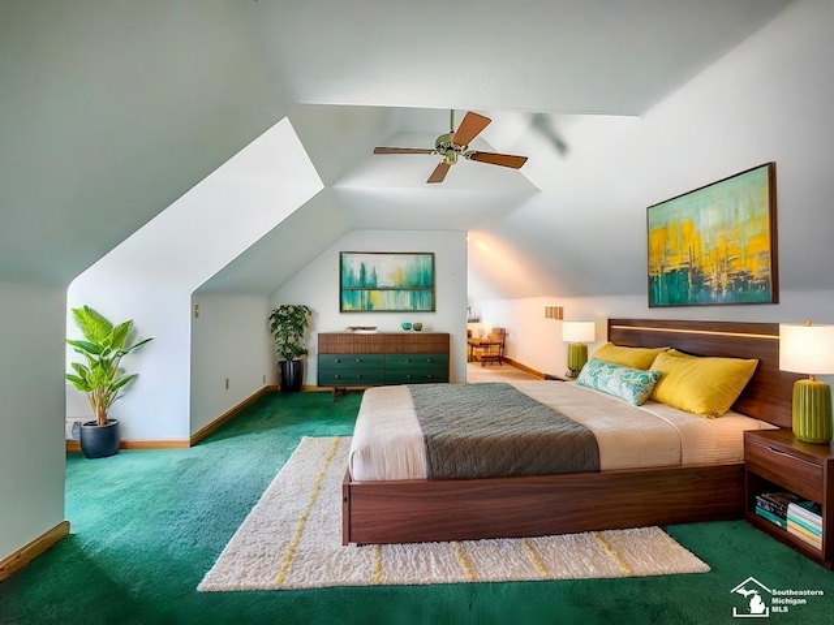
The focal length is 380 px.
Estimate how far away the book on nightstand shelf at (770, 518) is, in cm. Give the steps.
Edge pixels: (755, 508), (786, 526)
True span ≈ 19.6 cm
Span in the image = sqrt((786 - 755)^2 + (526 - 508)^2) = 36 px
Depth = focal length * true span / span in the image = 380 * 19.6 / 36 = 206.9 cm
